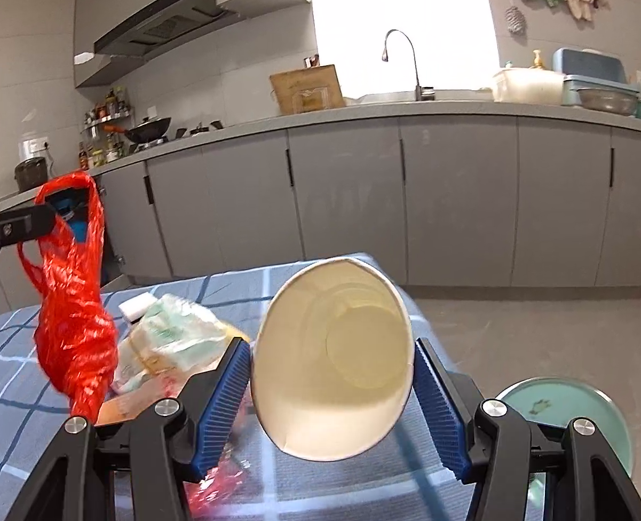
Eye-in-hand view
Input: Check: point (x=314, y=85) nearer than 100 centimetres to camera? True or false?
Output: false
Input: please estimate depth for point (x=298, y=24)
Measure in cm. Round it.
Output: 147 centimetres
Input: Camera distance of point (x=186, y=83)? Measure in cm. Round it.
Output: 181 centimetres
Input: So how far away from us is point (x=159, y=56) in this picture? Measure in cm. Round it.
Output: 178 centimetres
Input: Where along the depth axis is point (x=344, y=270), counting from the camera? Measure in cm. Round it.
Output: 12 centimetres
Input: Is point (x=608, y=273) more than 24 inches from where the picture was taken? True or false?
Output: true
